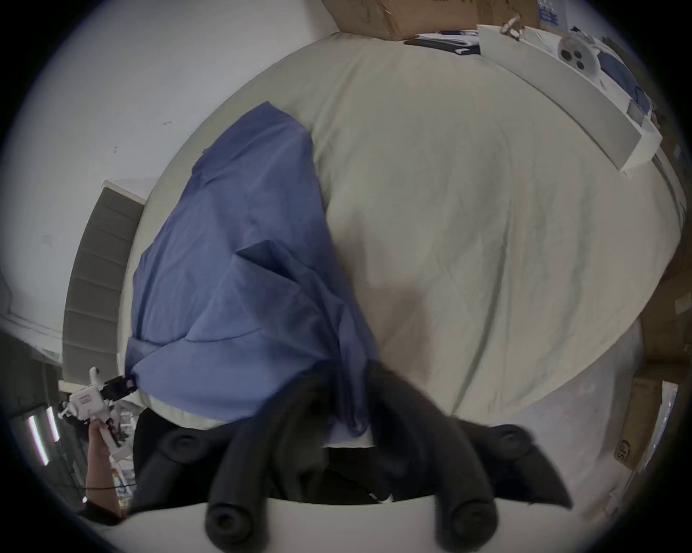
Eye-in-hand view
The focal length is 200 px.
(1) Camera-to-spot at pixel <195, 407> range?
Solution: around 15.4 cm
(2) The spot at pixel <440, 130> vs the spot at pixel <487, 381>: is the first one farther from the camera? (Y/N)
Solution: Y
(3) What's the distance to the spot at pixel <252, 239> from the camera position?
Solution: around 17.6 cm
(4) How far away does the spot at pixel <409, 346> sit from the point where this was shot?
Solution: around 11.3 cm
(5) Next, the distance between the spot at pixel <409, 346> and the spot at pixel <390, 297>.
Solution: around 3.2 cm
(6) Where along the depth axis is the spot at pixel <296, 104>, counting from the camera?
Solution: around 24.3 cm
(7) Can you tell how far the spot at pixel <390, 297> is from the camera?
Solution: around 12.4 cm
(8) what is distance between the spot at pixel <296, 104> and the spot at pixel <252, 239>
Solution: around 24.8 cm
